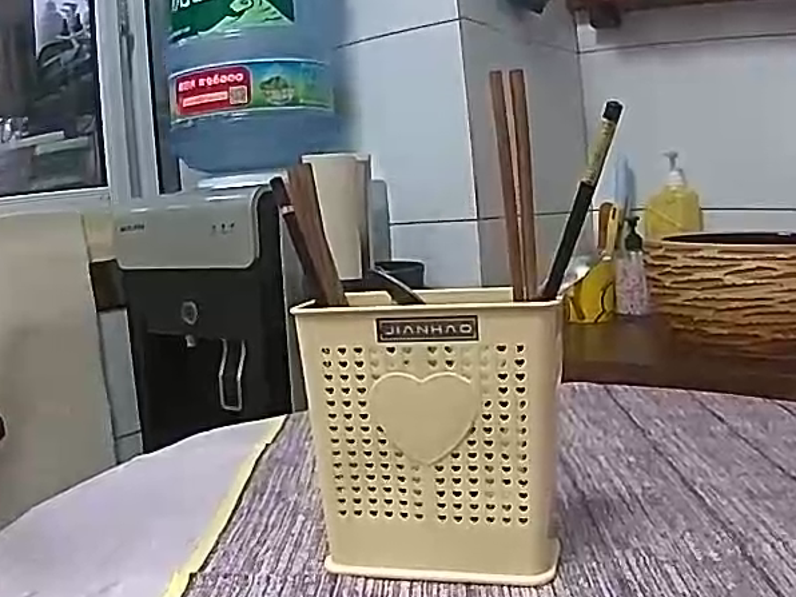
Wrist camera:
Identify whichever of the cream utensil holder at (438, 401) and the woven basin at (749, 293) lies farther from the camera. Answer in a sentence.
Of the pair the cream utensil holder at (438, 401) and the woven basin at (749, 293), the one farther out is the woven basin.
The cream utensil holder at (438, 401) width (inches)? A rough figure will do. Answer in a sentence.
The span of the cream utensil holder at (438, 401) from edge to edge is 5 in.
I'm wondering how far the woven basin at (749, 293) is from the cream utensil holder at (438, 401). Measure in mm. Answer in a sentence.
The distance separating the cream utensil holder at (438, 401) and the woven basin at (749, 293) is roughly 642 mm.
